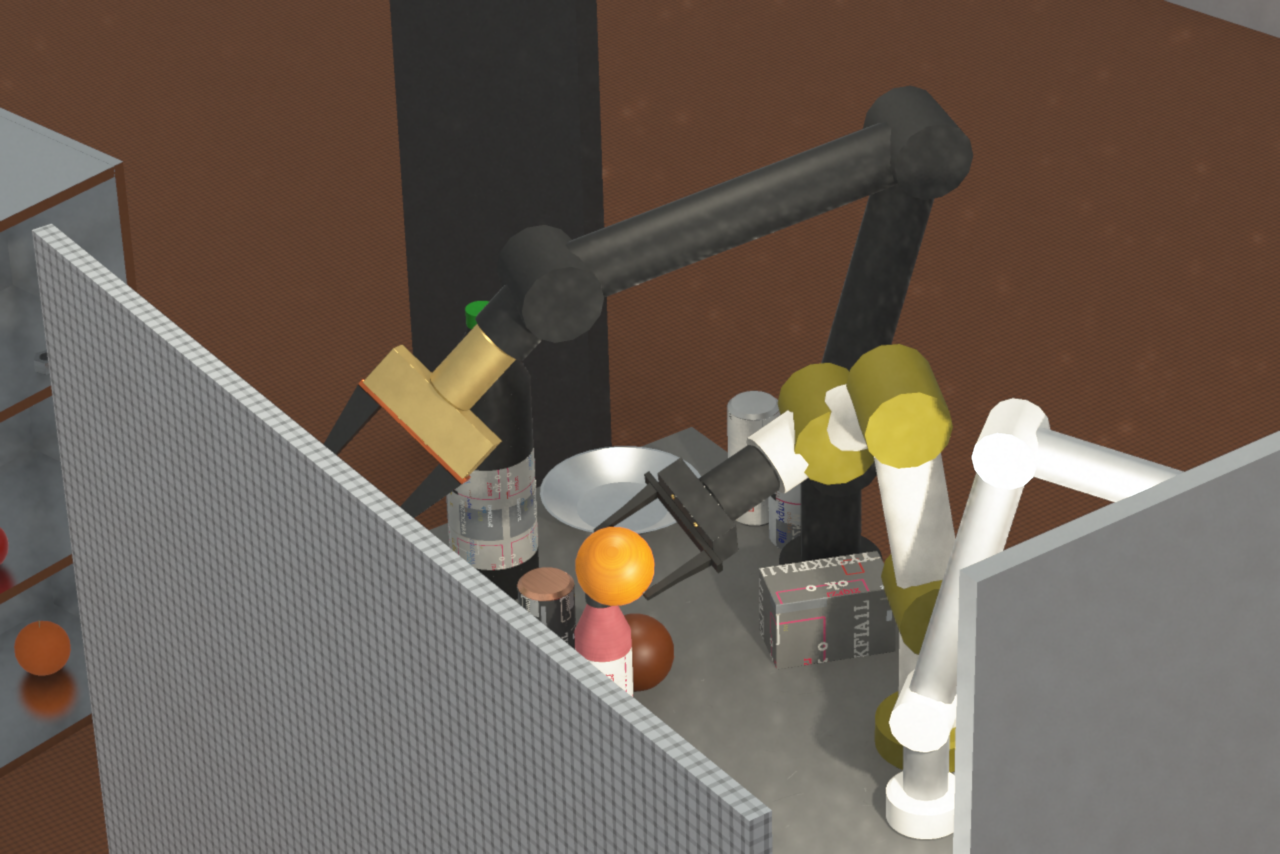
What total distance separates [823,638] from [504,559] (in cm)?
33.0

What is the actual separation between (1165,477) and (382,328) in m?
3.010

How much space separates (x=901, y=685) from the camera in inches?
137.57

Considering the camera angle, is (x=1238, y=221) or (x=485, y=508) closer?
(x=485, y=508)

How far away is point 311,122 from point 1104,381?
1598mm

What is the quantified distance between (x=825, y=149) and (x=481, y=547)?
0.541 metres

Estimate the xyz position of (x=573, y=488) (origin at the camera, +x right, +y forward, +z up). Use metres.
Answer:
(-0.069, 3.918, -0.063)

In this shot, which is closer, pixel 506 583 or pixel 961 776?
pixel 961 776

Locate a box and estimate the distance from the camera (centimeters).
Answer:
[825, 610], 362.7 centimeters

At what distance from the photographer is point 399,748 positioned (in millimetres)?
3142

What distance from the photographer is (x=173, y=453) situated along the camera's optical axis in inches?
131.55

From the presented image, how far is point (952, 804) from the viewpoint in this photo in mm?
3409

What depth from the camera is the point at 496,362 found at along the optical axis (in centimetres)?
347.9

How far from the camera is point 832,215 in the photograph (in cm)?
634.2

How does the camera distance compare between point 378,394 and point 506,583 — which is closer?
point 378,394

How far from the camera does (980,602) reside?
2.726m

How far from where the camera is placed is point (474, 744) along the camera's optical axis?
3018mm

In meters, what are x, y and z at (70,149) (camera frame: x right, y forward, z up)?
(-0.732, 4.883, 0.357)
